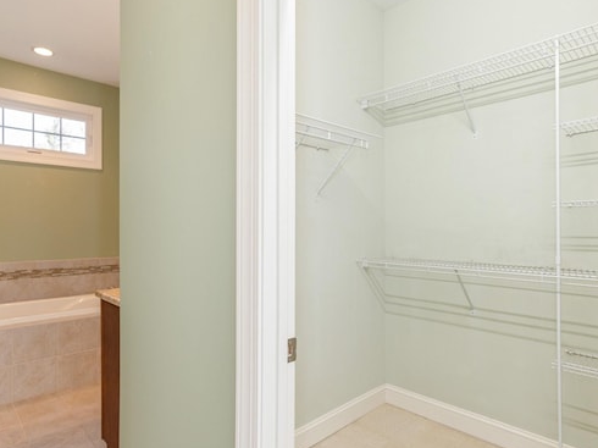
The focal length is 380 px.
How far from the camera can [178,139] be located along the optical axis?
3.75ft

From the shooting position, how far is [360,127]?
2433mm

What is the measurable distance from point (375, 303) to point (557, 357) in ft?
3.20

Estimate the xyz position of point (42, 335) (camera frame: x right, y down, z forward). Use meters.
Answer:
(-1.89, 0.81, 2.61)

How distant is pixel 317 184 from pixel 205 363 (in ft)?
4.36

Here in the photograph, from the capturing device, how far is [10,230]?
10.6 feet

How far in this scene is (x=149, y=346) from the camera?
1.26m

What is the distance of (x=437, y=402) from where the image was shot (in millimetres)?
2348

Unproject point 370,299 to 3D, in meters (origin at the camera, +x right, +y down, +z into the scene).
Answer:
(0.45, 0.49, 2.49)

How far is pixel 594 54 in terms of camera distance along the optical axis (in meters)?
1.88

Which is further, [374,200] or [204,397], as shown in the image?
[374,200]

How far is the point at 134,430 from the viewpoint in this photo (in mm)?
1352

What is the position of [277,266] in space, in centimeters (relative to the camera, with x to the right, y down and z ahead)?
(-5, 10, 89)

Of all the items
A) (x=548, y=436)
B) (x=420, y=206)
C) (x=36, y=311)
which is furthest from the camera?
(x=36, y=311)

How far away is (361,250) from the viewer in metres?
2.44

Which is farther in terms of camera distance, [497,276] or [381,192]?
[381,192]

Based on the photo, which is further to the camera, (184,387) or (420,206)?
(420,206)

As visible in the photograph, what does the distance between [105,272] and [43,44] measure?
217cm

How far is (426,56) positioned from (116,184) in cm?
320

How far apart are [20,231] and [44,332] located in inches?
47.9

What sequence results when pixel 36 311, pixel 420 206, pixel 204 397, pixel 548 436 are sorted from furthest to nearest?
1. pixel 36 311
2. pixel 420 206
3. pixel 548 436
4. pixel 204 397

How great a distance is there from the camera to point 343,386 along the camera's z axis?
7.45 feet

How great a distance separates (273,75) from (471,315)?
1.91 meters
